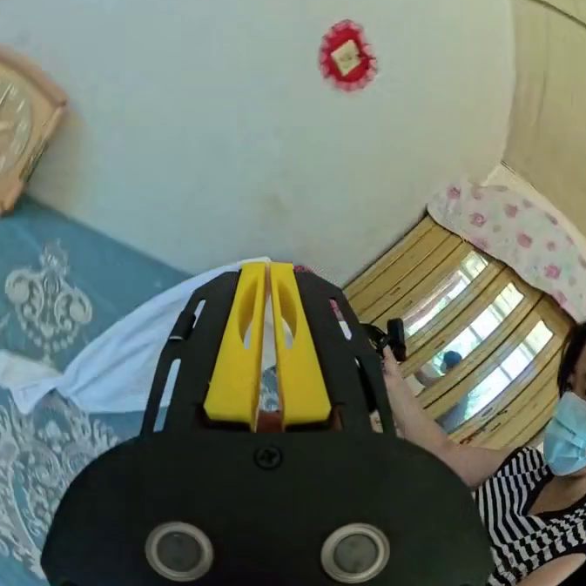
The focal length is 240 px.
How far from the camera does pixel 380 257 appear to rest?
1.949 m

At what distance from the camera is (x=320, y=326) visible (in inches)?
3.53

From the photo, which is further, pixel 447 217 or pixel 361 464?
pixel 447 217

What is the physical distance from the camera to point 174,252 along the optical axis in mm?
917

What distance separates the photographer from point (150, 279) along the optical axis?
783 millimetres

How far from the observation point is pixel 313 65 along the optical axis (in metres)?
0.614

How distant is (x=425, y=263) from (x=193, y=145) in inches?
67.46

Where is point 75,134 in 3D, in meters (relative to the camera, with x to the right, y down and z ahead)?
(-0.599, -0.433, 0.409)

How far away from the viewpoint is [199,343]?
78 mm

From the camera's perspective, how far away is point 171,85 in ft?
1.552

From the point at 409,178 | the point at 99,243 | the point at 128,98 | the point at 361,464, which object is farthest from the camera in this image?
the point at 409,178

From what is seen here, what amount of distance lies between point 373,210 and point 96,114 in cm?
145.6

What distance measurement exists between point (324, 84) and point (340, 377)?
1.000m

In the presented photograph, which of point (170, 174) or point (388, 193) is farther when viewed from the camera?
point (388, 193)

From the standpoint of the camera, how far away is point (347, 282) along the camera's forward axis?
201.1cm

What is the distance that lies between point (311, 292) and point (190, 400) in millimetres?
63

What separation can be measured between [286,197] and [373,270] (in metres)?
1.151

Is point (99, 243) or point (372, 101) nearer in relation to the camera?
point (99, 243)

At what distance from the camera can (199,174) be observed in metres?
0.741

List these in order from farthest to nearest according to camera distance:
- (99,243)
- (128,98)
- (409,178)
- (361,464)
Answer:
(409,178) → (99,243) → (128,98) → (361,464)

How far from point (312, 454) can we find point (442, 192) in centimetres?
217.1

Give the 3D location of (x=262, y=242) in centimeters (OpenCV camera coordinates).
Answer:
(-14.7, -24.4, 115.8)

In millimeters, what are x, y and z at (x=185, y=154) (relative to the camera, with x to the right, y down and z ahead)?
(-344, -445, 659)
